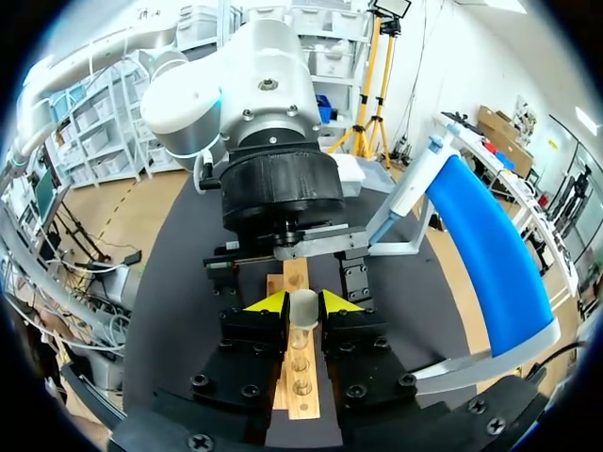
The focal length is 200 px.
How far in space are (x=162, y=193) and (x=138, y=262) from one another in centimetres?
83.9

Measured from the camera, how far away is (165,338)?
24.7cm

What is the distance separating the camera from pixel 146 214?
1.468 metres

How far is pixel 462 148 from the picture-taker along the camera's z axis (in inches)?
84.59

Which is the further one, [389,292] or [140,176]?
[140,176]

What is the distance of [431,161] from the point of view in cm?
20.0

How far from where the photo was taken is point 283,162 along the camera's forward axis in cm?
8.3

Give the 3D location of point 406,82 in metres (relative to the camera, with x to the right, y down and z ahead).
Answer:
(1.176, -1.597, 1.683)

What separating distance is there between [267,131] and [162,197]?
2065 mm

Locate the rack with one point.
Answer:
(299,385)

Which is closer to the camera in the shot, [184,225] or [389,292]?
[389,292]

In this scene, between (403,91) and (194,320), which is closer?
(194,320)

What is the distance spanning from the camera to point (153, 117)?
142 millimetres

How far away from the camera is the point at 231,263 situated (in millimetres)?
145

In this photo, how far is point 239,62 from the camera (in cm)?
14.2

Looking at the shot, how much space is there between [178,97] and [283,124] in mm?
124

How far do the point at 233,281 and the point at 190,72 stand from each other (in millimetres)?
215

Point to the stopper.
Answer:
[303, 307]

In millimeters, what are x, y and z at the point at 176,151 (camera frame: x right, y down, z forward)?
(-171, -91, 212)
